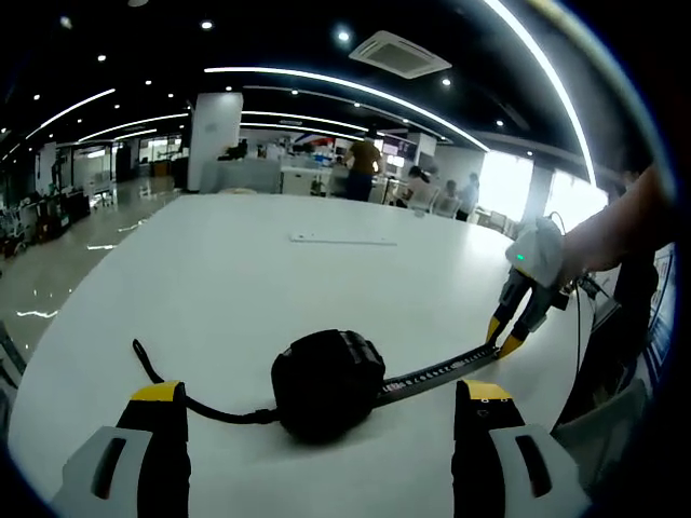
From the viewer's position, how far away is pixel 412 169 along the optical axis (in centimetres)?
308.0

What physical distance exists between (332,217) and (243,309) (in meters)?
0.557

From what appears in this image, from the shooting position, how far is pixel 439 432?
0.165 m

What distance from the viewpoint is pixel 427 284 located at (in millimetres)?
441

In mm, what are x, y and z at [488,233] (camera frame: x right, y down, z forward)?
(1055, -269, 1268)

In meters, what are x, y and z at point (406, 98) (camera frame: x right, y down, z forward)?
(1.555, -3.656, 3.572)

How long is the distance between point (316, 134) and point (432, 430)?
6.516 meters

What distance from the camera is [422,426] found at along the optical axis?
0.563 ft

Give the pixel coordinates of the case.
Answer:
[326, 382]

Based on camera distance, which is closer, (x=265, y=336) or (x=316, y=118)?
(x=265, y=336)

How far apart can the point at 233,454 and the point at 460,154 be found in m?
6.871

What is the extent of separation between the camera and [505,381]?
0.722 feet

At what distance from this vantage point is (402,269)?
1.593 ft

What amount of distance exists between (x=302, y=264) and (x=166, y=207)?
2.138 feet

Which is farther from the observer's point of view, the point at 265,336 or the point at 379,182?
the point at 379,182

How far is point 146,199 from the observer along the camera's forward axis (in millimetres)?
3467

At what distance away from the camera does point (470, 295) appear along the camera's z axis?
0.430 metres

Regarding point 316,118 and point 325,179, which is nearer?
point 325,179
